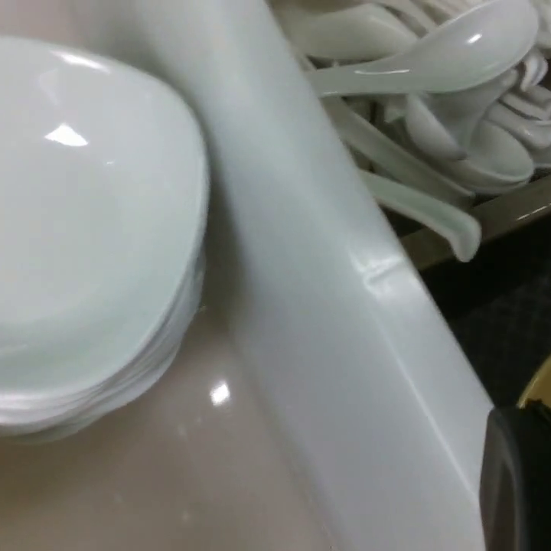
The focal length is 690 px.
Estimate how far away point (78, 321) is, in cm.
23.5
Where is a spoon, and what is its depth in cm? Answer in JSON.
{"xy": [437, 215], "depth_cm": 27.6}
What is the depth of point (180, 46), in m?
0.245
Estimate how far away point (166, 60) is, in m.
0.259
